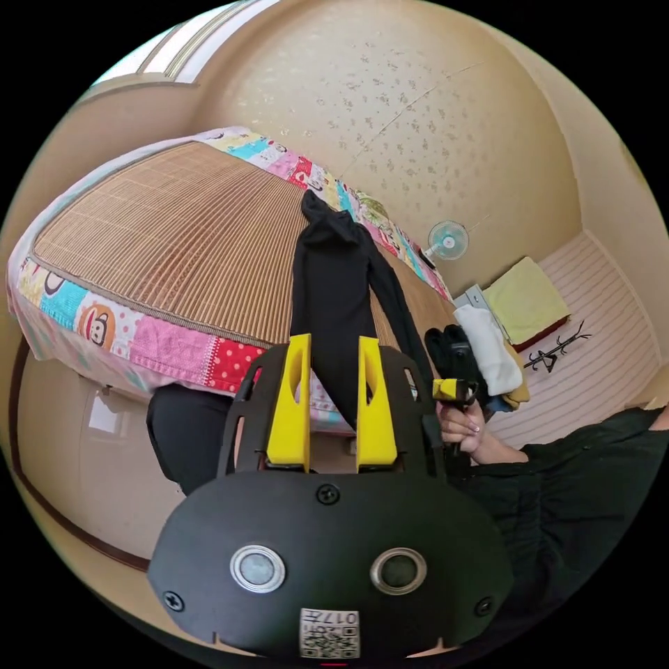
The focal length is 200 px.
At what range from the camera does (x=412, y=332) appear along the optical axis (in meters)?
0.678

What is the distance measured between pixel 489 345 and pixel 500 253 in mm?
2199

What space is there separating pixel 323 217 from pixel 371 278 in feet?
0.950

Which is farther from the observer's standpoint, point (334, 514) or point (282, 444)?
point (282, 444)

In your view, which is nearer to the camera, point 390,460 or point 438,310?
point 390,460

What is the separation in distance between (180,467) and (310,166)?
1716mm

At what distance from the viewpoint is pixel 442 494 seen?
0.143ft

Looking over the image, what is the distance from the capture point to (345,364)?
0.415 m

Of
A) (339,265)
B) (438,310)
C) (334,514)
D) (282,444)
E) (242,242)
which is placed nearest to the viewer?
(334,514)

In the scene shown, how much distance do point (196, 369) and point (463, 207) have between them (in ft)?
7.700

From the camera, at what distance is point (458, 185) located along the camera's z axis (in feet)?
4.211

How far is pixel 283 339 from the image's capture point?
0.350 metres

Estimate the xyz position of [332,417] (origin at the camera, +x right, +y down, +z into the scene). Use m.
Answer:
(-0.013, 0.161, 0.399)

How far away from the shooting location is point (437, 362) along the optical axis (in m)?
0.729

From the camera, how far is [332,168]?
1.247 metres

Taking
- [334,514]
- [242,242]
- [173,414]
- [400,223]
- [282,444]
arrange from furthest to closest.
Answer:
[400,223] → [242,242] → [173,414] → [282,444] → [334,514]

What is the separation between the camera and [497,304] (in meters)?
2.055

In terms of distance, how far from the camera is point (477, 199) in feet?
4.453

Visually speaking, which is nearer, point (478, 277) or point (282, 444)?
point (282, 444)

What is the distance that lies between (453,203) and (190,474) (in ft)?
7.775

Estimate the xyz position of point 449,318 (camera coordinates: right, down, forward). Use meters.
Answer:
(0.766, -0.155, 1.218)

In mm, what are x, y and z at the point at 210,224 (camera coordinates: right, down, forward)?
(-311, -285, 368)

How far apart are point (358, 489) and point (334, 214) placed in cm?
94.6
